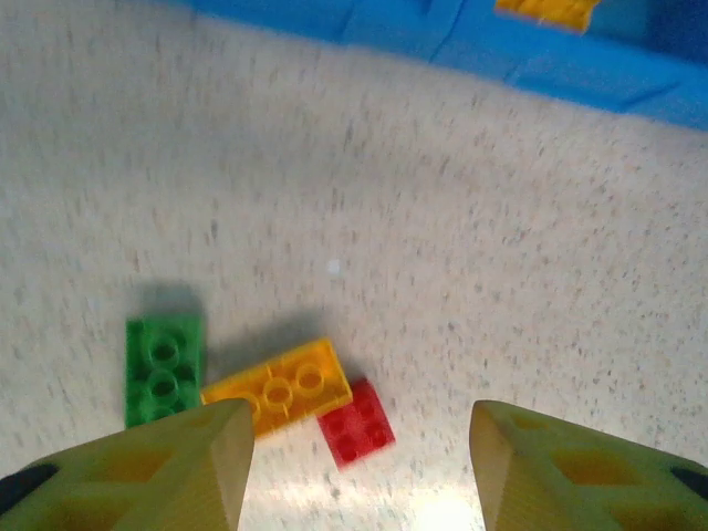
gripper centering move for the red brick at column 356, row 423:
left: 0cm; down: 9cm
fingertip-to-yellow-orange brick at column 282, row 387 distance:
11cm
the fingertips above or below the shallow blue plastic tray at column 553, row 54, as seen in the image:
below
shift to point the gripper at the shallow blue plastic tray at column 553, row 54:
right: 8cm; up: 7cm
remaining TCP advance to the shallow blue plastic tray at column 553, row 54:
14cm
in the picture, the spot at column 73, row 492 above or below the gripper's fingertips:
below
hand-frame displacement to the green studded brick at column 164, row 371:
left: 9cm; down: 6cm; forward: 8cm
